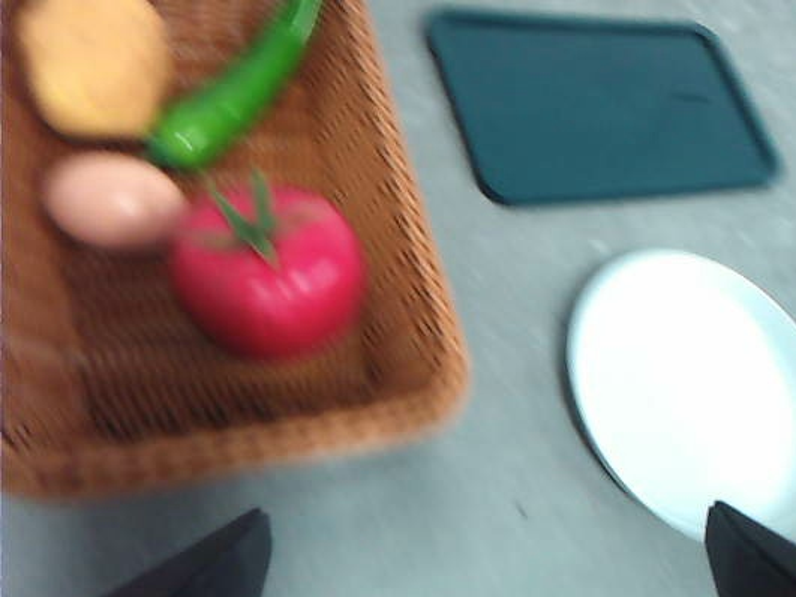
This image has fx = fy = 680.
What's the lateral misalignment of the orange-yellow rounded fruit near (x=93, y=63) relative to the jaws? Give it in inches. left: 7.2 in
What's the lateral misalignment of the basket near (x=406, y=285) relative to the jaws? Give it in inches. left: 1.7 in
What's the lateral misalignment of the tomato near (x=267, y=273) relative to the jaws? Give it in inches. left: 3.7 in
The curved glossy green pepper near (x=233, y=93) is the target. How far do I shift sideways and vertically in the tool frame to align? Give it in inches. left: 5.4 in, up: 3.0 in
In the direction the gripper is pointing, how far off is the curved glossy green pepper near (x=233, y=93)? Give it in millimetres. 280 mm
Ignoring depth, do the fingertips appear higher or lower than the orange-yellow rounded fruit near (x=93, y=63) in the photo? lower
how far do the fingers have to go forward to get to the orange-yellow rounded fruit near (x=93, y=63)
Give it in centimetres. 23.5 cm
